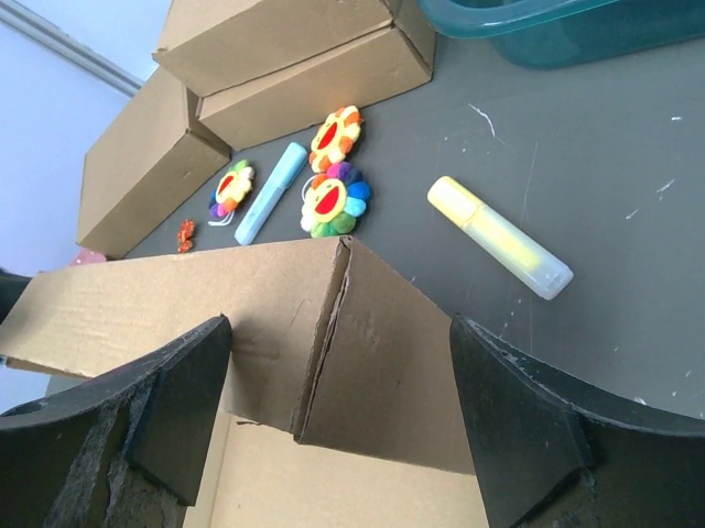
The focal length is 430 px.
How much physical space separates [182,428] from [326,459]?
9.62 inches

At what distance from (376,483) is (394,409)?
0.170 m

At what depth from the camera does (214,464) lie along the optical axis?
392mm

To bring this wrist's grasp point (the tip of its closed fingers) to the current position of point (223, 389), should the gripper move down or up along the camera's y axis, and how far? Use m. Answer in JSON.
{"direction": "down", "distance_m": 0.020}

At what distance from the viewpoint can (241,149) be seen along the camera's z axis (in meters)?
0.511

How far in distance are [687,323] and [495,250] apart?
0.352 feet

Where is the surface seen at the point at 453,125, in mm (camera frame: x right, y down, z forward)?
(80, -112, 339)

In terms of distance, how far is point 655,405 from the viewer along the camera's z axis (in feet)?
0.706

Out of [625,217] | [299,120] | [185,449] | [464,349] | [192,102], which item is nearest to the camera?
[185,449]

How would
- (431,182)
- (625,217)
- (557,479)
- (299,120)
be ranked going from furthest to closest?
(299,120), (431,182), (625,217), (557,479)

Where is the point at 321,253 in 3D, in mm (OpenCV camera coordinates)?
(-10, -5, 139)

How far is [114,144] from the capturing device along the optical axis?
614 mm

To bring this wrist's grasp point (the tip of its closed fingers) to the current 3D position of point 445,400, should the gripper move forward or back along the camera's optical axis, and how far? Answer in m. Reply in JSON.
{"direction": "forward", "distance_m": 0.040}

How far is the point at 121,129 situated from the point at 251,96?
0.978ft

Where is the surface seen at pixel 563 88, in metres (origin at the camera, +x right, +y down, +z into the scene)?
(0.144, -0.123, 0.292)

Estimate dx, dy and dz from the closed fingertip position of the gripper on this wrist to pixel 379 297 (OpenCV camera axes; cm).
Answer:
(1.3, -1.0, 0.0)

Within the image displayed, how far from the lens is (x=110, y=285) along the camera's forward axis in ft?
0.725

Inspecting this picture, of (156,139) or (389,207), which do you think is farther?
(156,139)

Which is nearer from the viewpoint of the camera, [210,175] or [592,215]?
[592,215]

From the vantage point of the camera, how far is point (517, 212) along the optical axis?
0.288 m

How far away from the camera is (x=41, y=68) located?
699 millimetres

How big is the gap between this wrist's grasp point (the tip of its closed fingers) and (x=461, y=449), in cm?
10.0

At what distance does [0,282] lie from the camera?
12.30 inches

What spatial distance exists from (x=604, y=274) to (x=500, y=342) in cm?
16.4

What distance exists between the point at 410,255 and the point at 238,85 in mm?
262

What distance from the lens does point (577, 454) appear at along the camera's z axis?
0.227 ft

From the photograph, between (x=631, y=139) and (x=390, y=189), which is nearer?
(x=631, y=139)
